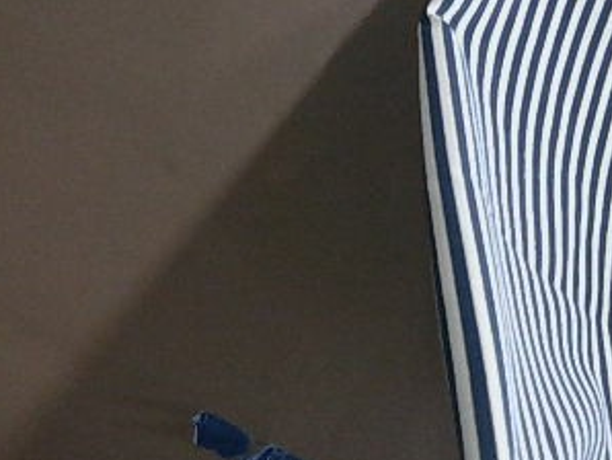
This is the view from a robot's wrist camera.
Tell me how far it is between the point at <153, 198> and the point at <387, 298>. Give it in centimeters. -> 7.6 cm
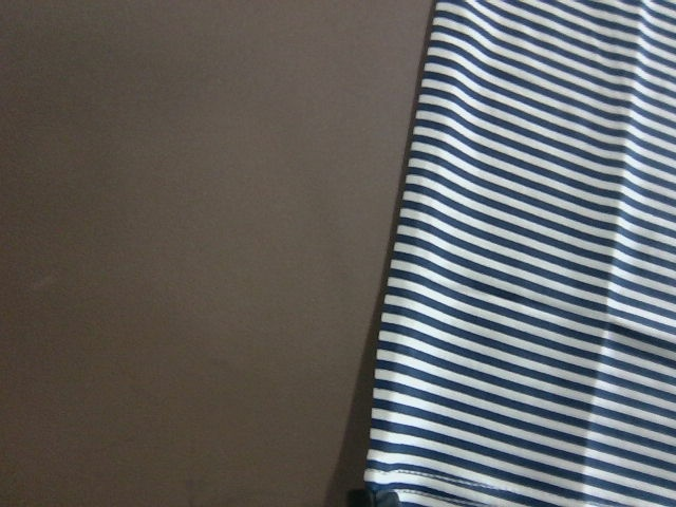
Tell me how far it is between the point at <43, 404> and the point at <492, 394>. Give it in centimeters. -> 15.0 cm
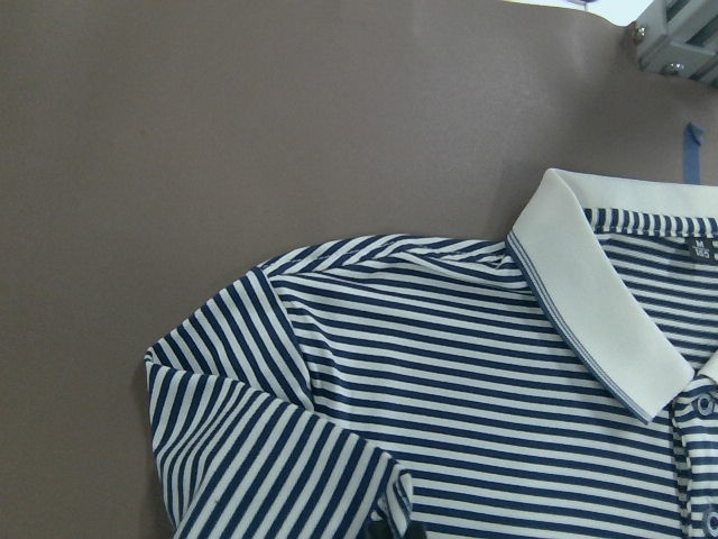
Tell me how far it is between the point at <513, 282> and the point at <183, 135>. Give it in centimeters. -> 16.3 cm
